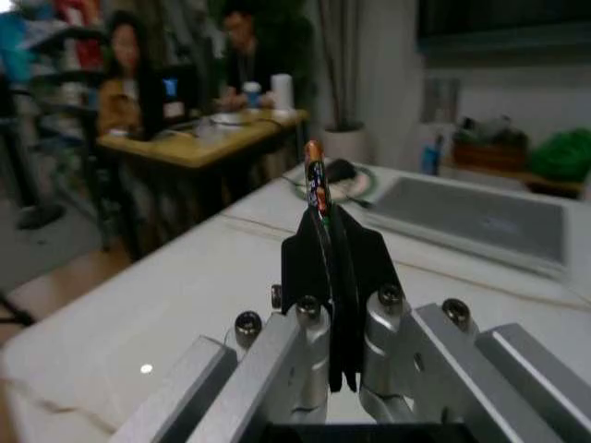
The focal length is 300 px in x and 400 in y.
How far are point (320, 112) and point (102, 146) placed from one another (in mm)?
1850

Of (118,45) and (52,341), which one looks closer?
(52,341)

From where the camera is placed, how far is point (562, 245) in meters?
0.444

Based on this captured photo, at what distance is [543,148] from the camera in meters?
1.599

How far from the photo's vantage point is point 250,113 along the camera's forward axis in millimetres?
1761

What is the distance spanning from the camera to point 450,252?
49.4cm

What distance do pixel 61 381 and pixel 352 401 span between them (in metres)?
0.366

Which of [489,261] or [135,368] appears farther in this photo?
[489,261]

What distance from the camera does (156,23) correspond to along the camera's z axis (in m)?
3.018

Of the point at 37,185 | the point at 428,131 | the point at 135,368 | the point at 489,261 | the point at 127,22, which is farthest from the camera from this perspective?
the point at 37,185

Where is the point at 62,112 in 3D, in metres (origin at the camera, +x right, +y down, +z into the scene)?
(-2.301, -0.840, 2.955)

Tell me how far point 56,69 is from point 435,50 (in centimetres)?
318.9

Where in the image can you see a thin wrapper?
[317,180]

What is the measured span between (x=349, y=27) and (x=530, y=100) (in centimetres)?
128.7

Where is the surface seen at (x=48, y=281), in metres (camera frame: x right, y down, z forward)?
(-1.728, 0.301, 2.094)

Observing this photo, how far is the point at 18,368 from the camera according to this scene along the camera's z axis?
0.407 m

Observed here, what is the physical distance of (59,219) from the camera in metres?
2.930

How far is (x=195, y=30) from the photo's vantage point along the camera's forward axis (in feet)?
10.210
